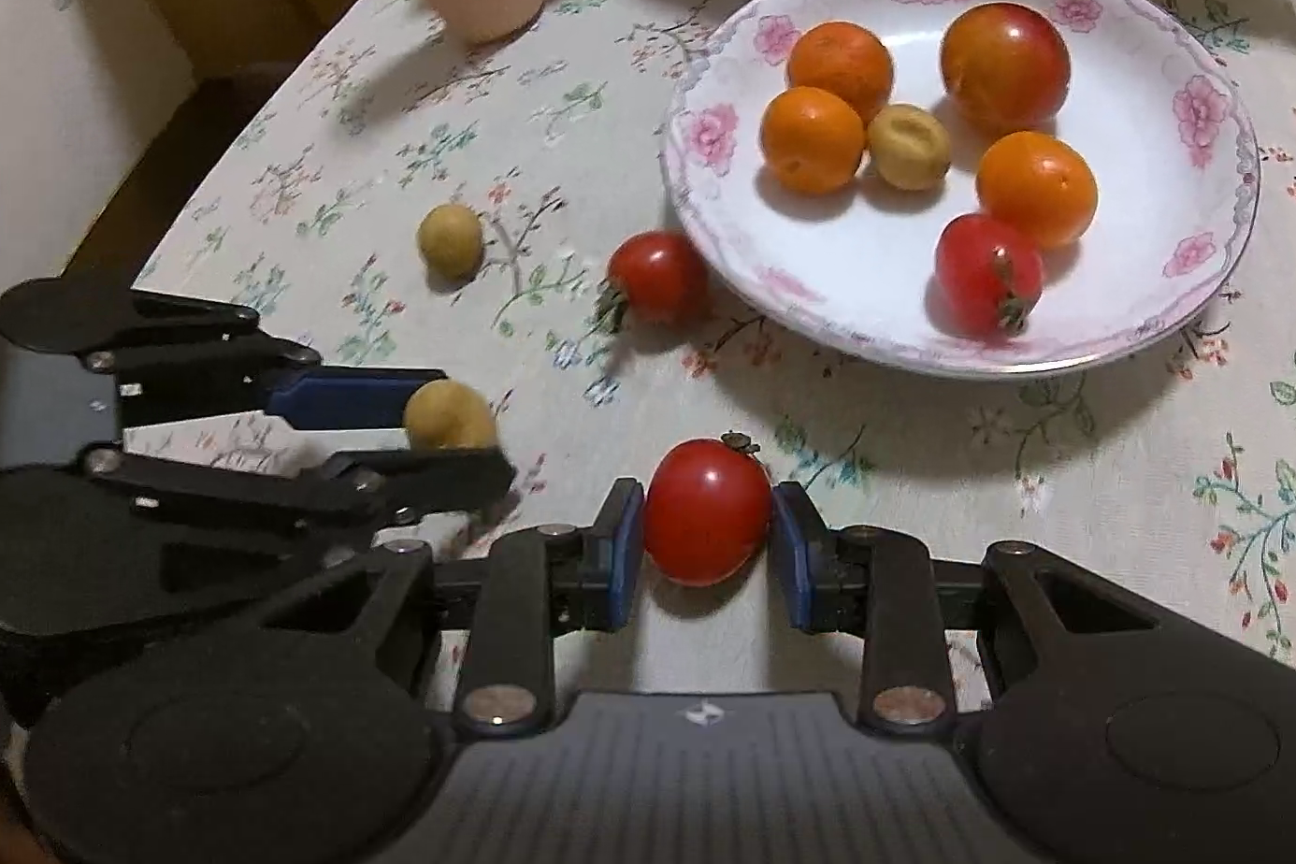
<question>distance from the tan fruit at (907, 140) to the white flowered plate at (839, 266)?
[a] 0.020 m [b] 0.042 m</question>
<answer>[b]</answer>
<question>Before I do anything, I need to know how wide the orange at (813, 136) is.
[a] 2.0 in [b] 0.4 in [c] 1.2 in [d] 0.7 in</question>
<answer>[c]</answer>
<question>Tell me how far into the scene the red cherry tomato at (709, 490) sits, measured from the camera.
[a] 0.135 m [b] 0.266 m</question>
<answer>[a]</answer>
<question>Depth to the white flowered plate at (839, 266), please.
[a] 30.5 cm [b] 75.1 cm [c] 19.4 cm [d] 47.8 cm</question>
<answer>[c]</answer>
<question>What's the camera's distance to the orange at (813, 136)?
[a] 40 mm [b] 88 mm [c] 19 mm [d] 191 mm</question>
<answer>[d]</answer>
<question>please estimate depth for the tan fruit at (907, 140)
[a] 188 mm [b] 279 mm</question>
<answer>[a]</answer>
